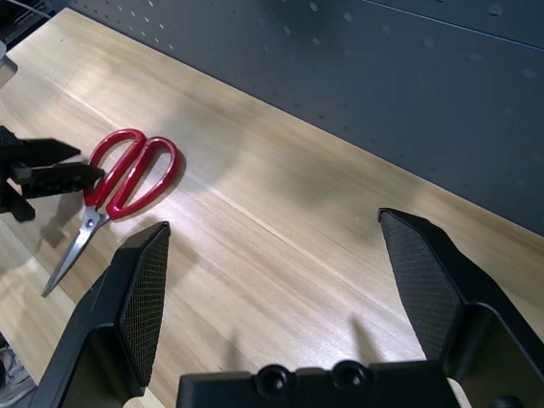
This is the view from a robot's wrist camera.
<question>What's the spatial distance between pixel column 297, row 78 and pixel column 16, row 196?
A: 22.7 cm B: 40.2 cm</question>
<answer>A</answer>
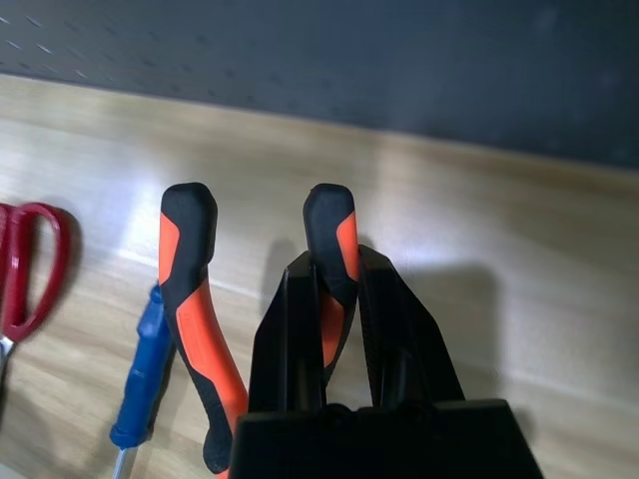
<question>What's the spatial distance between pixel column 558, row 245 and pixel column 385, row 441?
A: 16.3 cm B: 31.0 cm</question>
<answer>A</answer>
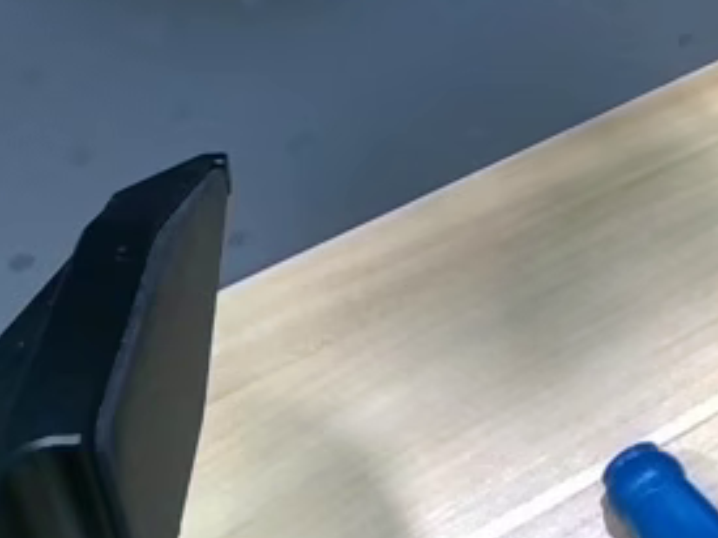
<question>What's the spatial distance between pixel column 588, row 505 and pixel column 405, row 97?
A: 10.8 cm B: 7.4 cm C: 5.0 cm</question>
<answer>A</answer>
